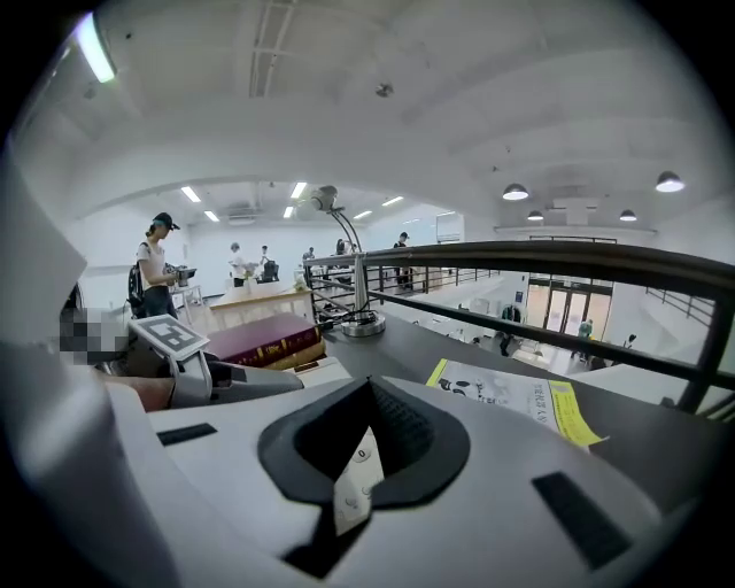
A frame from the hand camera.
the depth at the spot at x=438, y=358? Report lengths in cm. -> 36.6cm
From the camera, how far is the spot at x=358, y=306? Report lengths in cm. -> 55.0cm
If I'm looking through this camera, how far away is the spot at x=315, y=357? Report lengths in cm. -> 39.2cm
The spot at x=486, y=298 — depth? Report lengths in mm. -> 6601mm
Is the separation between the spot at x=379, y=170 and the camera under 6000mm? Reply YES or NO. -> YES
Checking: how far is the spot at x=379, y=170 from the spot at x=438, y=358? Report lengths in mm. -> 3221mm
